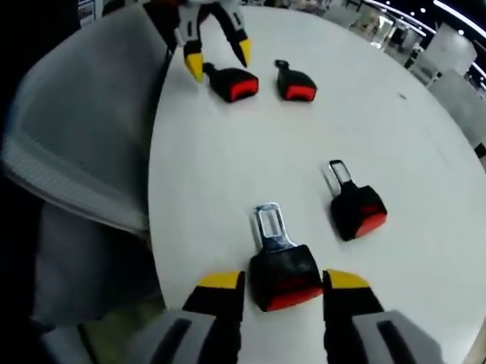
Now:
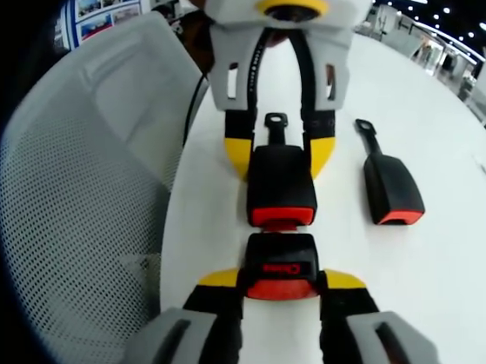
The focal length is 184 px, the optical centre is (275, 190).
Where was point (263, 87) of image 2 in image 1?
[212, 50]
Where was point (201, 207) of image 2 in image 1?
[178, 103]
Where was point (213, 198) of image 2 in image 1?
[186, 98]
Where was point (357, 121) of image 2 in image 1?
[276, 60]
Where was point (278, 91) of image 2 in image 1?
[222, 51]
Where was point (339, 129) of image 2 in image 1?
[262, 65]
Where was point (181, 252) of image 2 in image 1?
[167, 123]
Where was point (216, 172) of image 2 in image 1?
[186, 89]
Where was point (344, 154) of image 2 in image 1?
[265, 75]
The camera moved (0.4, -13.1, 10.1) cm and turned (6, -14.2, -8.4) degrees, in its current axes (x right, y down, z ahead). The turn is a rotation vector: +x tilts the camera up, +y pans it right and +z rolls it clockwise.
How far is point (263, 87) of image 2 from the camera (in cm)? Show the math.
In image 1: (212, 50)
Lens distortion: too large to triangulate
Depth: about 27.4 cm
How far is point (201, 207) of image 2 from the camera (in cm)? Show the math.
In image 1: (178, 103)
Lens distortion: too large to triangulate
Depth: about 15.5 cm
